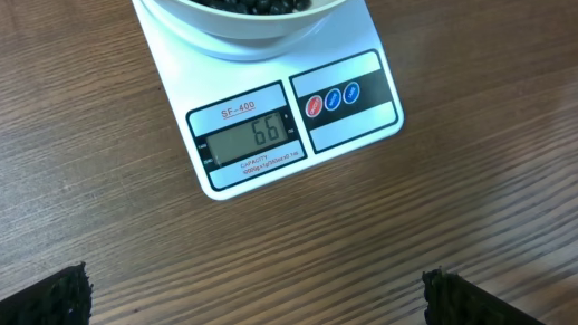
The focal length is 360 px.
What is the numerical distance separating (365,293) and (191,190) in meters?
0.15

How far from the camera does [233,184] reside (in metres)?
0.24

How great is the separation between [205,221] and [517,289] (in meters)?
0.25

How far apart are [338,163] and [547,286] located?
0.20 m

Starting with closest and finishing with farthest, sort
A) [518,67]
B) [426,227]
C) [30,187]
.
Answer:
[30,187]
[426,227]
[518,67]

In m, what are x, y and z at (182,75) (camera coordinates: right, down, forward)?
(-0.069, -0.056, 0.228)

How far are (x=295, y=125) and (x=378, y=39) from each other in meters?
0.09

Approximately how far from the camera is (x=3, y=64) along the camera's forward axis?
22.8 cm

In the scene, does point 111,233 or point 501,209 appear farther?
point 501,209

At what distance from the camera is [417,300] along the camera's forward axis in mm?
276

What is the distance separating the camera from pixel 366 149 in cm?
27.5

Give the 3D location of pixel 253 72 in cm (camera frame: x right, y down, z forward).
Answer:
(-2.3, -6.0, 23.8)

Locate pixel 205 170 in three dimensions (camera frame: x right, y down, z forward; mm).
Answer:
(-54, 5, 232)

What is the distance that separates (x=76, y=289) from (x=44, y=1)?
0.24 m

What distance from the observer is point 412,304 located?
27.5 centimetres

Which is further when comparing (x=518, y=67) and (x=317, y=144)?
(x=518, y=67)

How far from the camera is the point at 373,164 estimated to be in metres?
0.28

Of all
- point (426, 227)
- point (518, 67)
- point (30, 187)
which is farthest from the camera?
point (518, 67)

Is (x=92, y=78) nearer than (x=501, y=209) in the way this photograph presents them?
Yes

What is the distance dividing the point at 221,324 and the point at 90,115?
168mm

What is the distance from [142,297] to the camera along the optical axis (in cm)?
23.6

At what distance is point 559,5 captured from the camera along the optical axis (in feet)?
1.05

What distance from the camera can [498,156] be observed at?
0.30m
